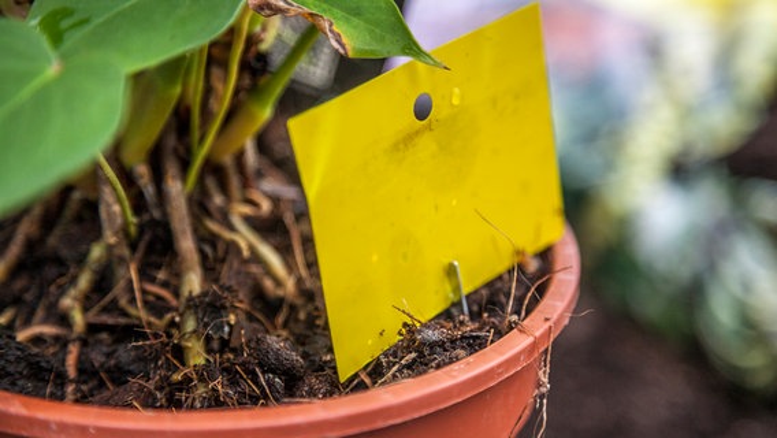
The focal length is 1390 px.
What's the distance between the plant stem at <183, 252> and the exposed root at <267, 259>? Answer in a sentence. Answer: The real-world distance between the plant stem at <183, 252> and the exposed root at <267, 259> is approximately 39 millimetres.
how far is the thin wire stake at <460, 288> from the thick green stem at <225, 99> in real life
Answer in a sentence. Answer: Going straight from the thick green stem at <225, 99> to the thin wire stake at <460, 288> covers 114 millimetres.
